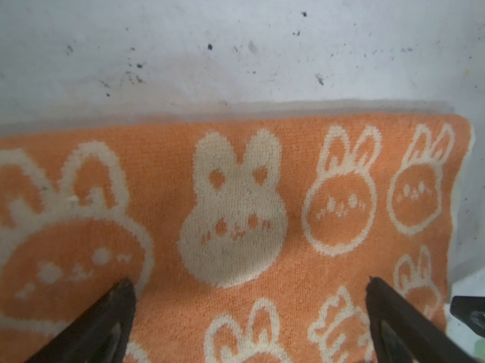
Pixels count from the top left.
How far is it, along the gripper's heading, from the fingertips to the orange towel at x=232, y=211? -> 2cm.
